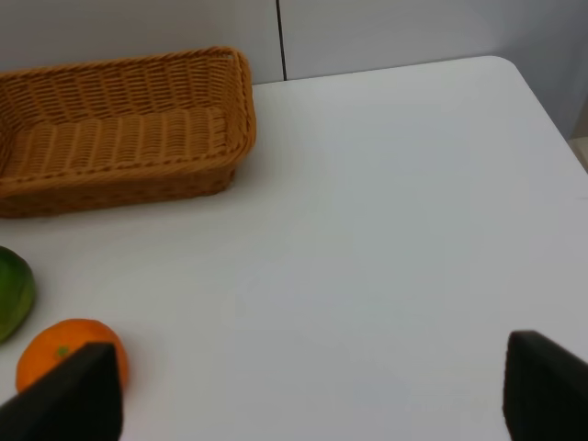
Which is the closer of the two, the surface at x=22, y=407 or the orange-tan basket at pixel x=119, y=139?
The nearer one is the surface at x=22, y=407.
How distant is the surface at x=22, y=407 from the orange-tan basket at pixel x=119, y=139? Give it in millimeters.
Approximately 563 millimeters.
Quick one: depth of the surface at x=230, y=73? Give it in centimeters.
It's roughly 62.0 centimeters from the lens.
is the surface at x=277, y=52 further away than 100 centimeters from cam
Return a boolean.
false
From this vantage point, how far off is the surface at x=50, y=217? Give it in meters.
The surface at x=50, y=217 sits about 0.541 meters away.
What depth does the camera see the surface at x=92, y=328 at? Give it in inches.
Depth: 15.3 inches.
